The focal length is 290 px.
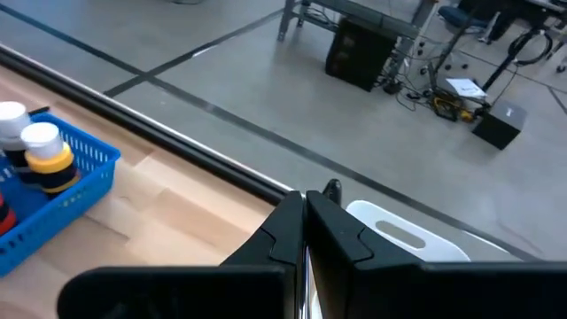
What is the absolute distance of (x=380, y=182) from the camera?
1798 millimetres

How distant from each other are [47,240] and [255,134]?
1583mm

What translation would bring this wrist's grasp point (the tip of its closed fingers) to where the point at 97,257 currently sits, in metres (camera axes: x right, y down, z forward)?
(-0.197, 0.082, 0.179)

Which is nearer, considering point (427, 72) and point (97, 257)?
point (97, 257)

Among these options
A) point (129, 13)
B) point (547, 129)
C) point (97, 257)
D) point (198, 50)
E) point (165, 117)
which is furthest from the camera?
point (547, 129)

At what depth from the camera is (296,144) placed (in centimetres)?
186.5

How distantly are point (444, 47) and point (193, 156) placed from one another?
3.75m

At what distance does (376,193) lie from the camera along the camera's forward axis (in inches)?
67.82

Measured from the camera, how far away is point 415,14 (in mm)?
2719

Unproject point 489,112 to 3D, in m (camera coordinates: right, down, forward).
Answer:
(1.741, -0.372, 2.412)

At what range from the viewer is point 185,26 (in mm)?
2641

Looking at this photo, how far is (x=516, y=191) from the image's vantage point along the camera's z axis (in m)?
2.07

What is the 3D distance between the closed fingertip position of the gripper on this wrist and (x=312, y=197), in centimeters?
1.2

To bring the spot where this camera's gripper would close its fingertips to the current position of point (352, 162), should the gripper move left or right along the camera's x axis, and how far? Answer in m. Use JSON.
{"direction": "right", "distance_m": 0.438}

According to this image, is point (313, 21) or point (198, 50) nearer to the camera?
point (198, 50)

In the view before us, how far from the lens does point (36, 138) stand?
251 millimetres

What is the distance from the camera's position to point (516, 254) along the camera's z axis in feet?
5.39

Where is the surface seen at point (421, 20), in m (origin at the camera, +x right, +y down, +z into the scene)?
(1.282, -1.261, 2.655)

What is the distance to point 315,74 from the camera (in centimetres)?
259.7

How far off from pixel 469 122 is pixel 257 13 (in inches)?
97.77

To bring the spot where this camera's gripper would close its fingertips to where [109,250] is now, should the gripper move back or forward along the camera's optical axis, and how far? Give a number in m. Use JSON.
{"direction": "forward", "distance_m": 0.186}

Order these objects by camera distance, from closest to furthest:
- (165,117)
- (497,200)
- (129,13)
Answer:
(165,117), (497,200), (129,13)

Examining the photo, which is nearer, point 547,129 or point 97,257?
point 97,257

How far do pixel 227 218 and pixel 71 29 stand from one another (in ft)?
8.46

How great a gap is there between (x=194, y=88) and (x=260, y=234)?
2118mm

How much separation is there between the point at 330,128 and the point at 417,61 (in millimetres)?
1771

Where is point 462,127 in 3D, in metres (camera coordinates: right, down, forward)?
(1.605, -0.269, 2.571)
